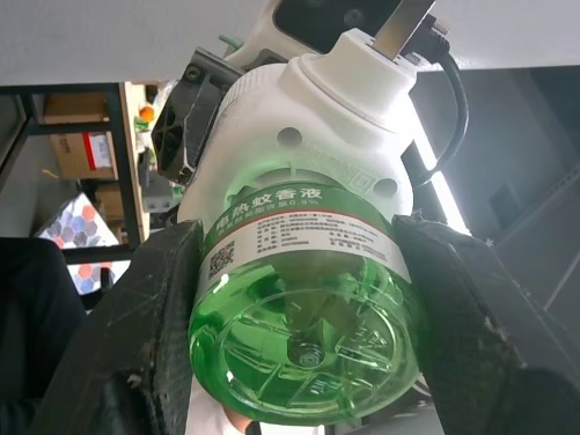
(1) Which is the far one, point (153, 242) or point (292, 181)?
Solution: Point (292, 181)
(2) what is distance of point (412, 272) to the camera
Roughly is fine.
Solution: 0.09m
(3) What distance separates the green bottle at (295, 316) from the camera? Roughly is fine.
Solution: 0.08m
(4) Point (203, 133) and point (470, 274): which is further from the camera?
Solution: Point (203, 133)
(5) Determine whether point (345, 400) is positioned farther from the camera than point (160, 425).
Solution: Yep
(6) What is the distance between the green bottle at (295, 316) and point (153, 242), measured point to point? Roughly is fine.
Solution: 0.03m
